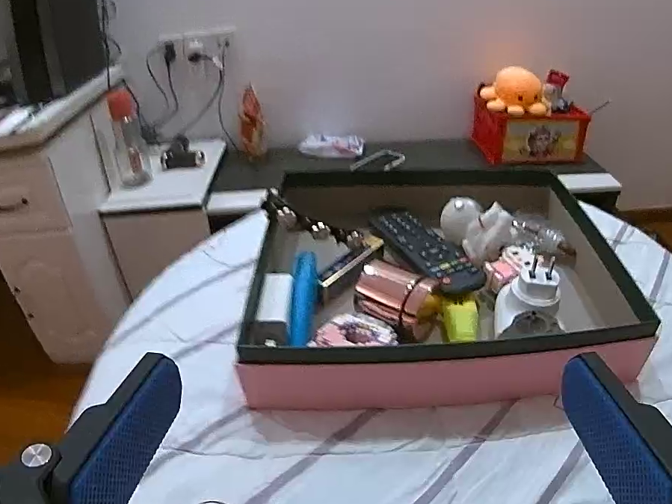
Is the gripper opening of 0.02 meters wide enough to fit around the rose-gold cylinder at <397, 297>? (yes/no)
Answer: No
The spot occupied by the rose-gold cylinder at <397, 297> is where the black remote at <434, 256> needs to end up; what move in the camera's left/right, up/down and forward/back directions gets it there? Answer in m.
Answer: left by 0.035 / down by 0.024 / back by 0.063
